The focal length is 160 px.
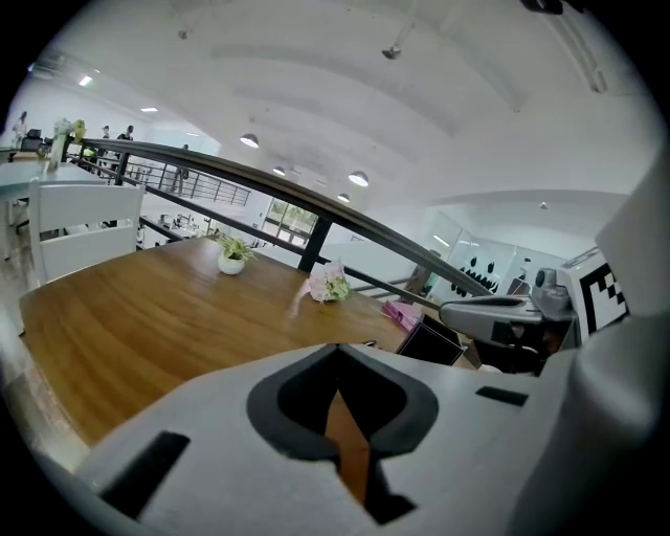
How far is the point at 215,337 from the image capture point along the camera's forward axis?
0.175 meters

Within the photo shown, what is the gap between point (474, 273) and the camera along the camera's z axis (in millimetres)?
2942

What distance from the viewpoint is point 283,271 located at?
0.495 meters

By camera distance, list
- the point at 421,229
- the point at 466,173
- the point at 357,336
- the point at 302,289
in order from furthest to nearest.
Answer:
the point at 421,229 > the point at 466,173 > the point at 302,289 > the point at 357,336

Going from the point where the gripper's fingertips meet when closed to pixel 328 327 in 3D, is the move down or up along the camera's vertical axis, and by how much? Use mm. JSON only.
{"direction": "down", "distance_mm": 79}

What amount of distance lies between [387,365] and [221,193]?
623.4 cm

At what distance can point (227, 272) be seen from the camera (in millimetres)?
320

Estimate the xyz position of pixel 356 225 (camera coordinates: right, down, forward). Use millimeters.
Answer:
(90, -159, 612)

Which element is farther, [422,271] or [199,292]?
[422,271]

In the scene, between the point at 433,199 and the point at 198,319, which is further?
the point at 433,199

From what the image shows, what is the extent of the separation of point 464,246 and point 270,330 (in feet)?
15.022

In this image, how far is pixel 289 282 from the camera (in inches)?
17.56

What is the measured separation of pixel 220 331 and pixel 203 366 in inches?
2.53

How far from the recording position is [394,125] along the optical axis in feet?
8.418

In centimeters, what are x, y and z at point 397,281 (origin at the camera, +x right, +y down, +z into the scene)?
(95.8, 23.4, 228.0)

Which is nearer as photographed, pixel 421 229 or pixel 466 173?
pixel 466 173

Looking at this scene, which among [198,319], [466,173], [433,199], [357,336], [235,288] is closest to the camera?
[198,319]

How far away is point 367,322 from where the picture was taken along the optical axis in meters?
0.417

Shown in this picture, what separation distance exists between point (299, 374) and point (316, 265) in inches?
23.46

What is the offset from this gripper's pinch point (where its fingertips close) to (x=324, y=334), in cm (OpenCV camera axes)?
(-2.7, 8.2, 18.5)

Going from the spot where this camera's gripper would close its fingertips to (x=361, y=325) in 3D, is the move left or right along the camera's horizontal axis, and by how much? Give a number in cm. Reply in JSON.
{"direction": "right", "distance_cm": 6.5}

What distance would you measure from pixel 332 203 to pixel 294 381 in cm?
59.0

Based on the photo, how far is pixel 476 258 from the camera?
2995 mm

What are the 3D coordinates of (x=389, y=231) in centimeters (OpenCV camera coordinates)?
(23.2, -14.0, 62.3)

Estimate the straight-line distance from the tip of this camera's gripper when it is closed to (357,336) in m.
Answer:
0.252

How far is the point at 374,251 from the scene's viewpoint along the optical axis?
2.199 meters

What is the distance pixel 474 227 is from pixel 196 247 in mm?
4789
